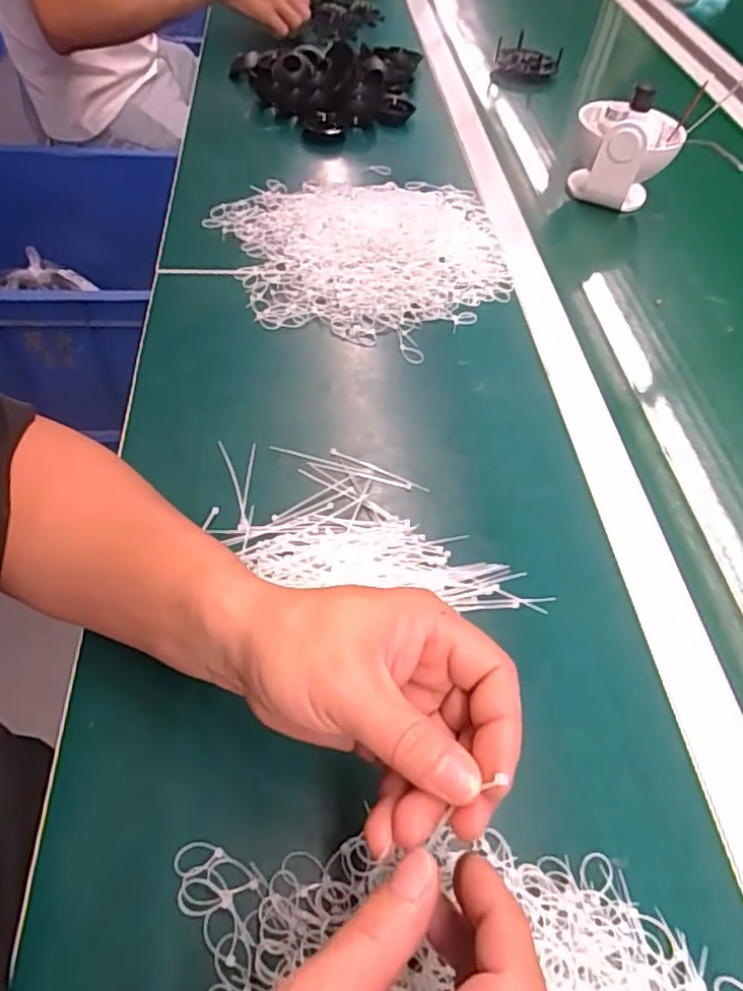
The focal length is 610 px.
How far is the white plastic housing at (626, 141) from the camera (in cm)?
70.4
